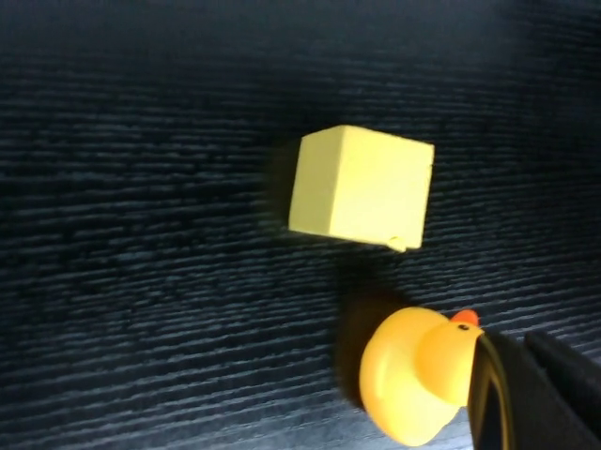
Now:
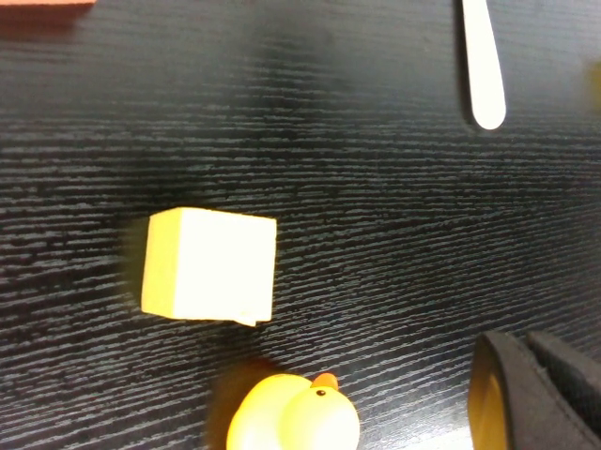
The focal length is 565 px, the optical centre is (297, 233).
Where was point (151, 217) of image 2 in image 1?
[304, 137]
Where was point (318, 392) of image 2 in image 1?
[461, 326]
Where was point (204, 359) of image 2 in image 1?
[342, 284]
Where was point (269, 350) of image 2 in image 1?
[405, 283]
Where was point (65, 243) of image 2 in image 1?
[225, 157]
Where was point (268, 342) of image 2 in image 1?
[403, 275]
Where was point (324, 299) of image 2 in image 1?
[463, 238]
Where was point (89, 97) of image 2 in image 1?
[253, 12]
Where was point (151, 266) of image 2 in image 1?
[302, 186]
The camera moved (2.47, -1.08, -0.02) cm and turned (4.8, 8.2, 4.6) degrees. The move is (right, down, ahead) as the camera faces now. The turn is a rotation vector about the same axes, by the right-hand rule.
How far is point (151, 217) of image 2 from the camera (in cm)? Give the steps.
Same point in image 1: (304, 137)
Lens distortion: small
With the camera's turn undone = (304, 137) rotated by (-4.8, -8.2, -4.6) degrees = (217, 187)
Shift in x = 217 - 151 = 66 px
Pixels from centre = 217 - 297 = -80 px
Depth = (focal length × move right - pixels from centre × move ahead) / shift = (565 × 2.47 - (-80) × (-0.02)) / 66 = (1395.55 - 1.6) / 66 = 1393.95 / 66 = 21.1 cm
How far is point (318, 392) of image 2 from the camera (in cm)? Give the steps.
Same point in image 1: (461, 326)
Lens distortion: small
With the camera's turn undone = (461, 326) rotated by (-4.8, -8.2, -4.6) degrees = (387, 362)
Shift in x = 387 - 318 = 69 px
Pixels from centre = 387 - 297 = 90 px
Depth = (focal length × move right - pixels from centre × move ahead) / shift = (565 × 2.47 - 90 × (-0.02)) / 69 = (1395.55 - (-1.8)) / 69 = 1397.35 / 69 = 20.3 cm
